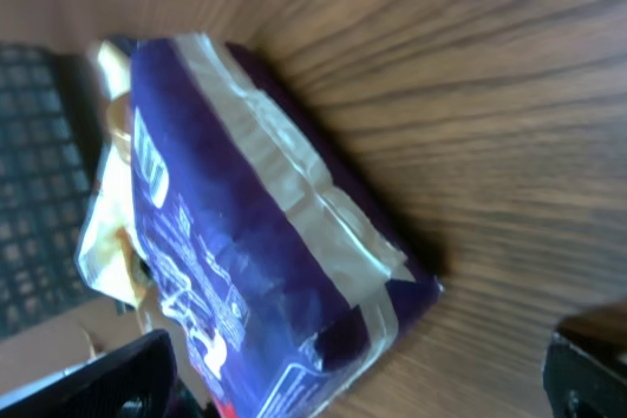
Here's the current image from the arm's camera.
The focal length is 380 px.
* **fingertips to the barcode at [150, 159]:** 9.0 cm.
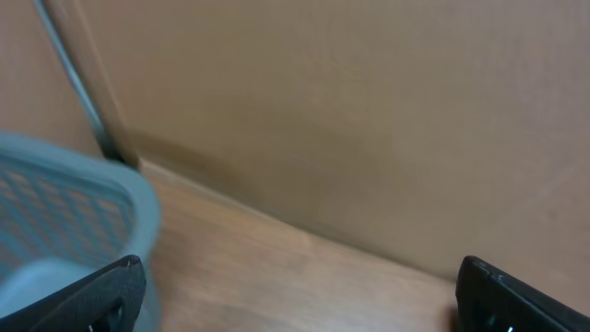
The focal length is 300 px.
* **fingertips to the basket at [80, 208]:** 33.6 cm.
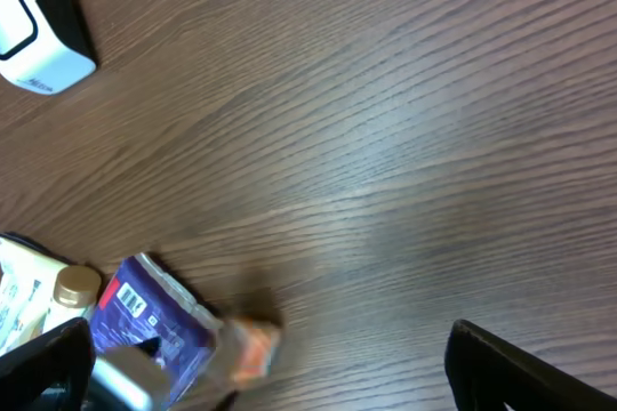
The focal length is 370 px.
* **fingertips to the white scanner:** 41.8 cm.
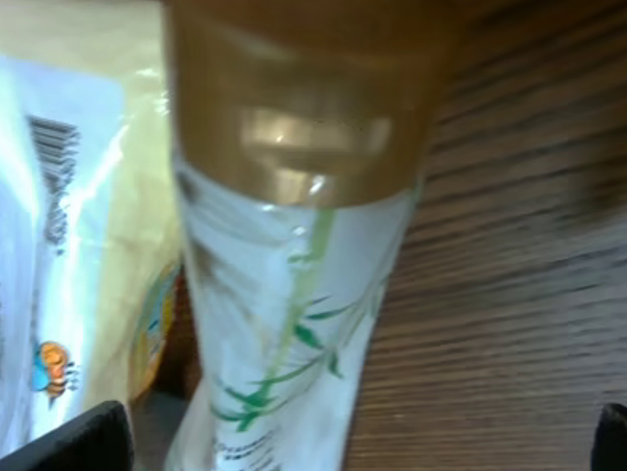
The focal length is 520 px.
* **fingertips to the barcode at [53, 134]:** 8.7 cm.
